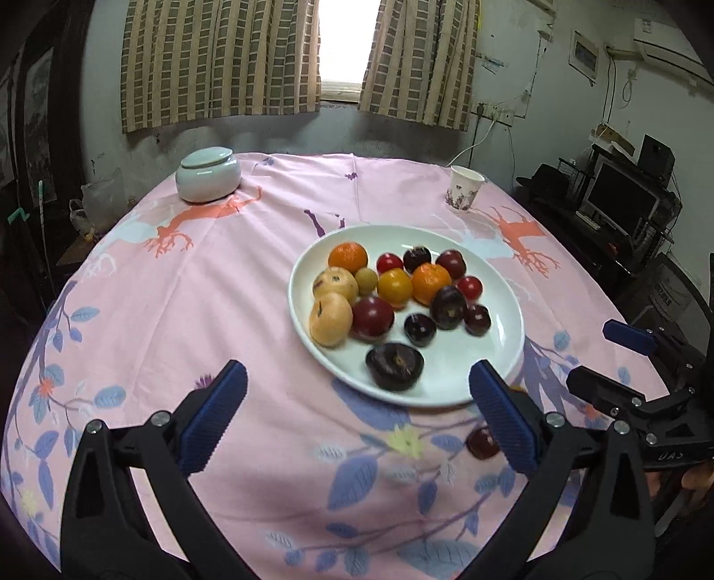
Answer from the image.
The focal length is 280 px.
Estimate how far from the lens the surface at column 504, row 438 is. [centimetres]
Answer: Close to 7.3 cm.
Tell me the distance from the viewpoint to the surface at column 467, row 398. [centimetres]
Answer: Its depth is about 18.7 cm.
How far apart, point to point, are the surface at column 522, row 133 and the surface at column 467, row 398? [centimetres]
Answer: Roughly 145.4 cm.
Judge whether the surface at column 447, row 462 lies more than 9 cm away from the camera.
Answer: Yes
